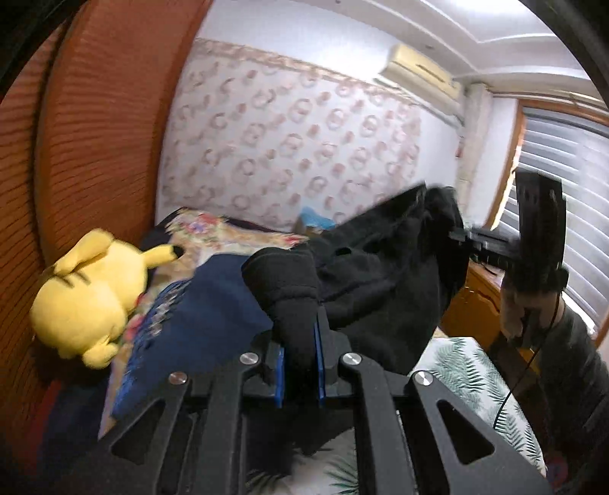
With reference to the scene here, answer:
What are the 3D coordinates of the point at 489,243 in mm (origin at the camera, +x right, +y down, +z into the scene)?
(210, -10, 201)

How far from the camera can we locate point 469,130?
61.47 inches

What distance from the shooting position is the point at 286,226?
2.103m

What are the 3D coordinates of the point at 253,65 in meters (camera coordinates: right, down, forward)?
(-0.388, -1.492, 1.391)

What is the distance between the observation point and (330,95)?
63.41 inches

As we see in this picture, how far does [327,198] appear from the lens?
2042mm

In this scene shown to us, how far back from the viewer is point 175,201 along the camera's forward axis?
1805mm

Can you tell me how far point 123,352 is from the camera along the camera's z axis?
1.291 feet

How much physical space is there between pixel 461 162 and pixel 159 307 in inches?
97.06

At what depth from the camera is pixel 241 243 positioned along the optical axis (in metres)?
1.189

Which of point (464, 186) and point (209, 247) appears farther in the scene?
point (464, 186)

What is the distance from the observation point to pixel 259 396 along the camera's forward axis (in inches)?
2.42

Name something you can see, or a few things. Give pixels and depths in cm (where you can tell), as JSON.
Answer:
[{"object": "black fleece garment", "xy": [385, 274]}, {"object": "air conditioner", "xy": [419, 71], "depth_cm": 138.8}, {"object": "dark blue cloth", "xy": [198, 308], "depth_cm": 23.5}, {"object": "yellow Pikachu plush", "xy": [88, 297]}]

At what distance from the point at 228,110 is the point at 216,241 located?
1.156 meters

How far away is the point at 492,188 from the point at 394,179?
0.967 m

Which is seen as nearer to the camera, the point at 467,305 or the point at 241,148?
the point at 467,305

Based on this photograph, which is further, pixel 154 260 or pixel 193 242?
pixel 193 242

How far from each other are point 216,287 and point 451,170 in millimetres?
2606
